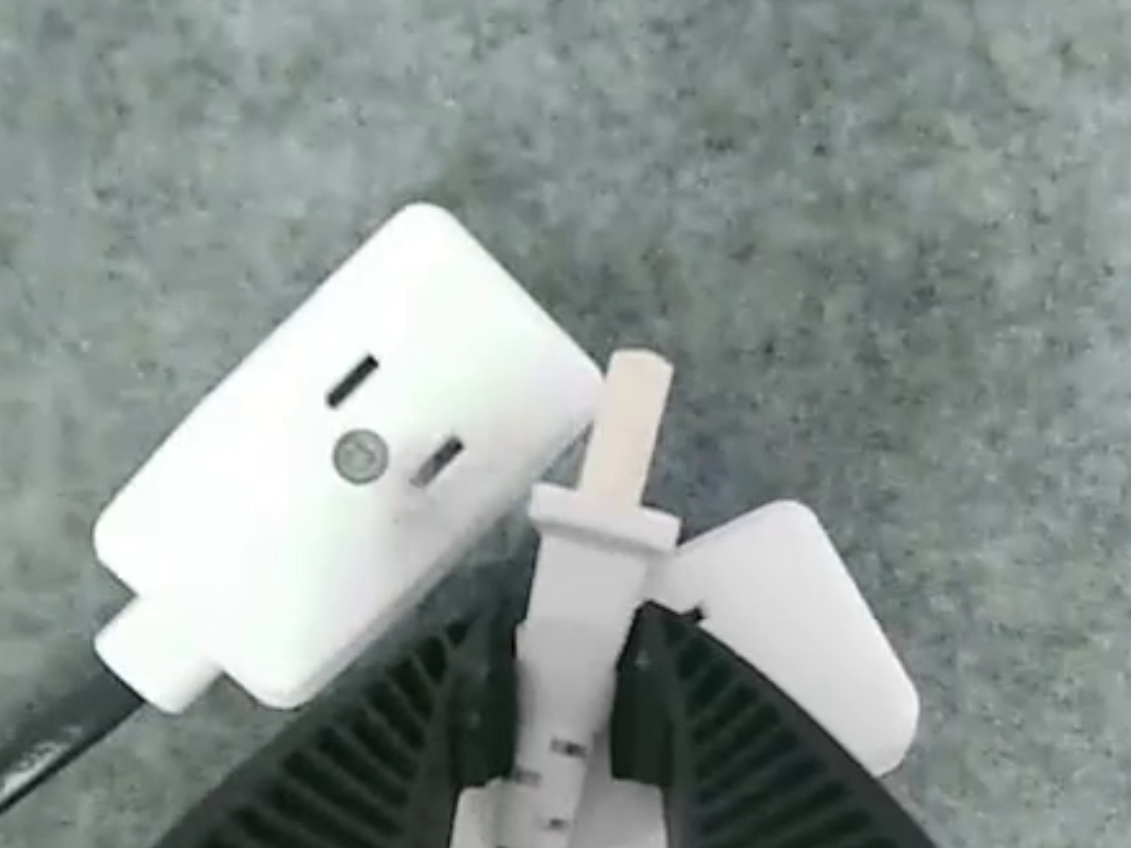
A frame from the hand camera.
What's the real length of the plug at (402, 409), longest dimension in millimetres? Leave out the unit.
57

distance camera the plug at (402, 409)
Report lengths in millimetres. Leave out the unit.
120

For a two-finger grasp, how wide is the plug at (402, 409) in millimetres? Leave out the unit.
30

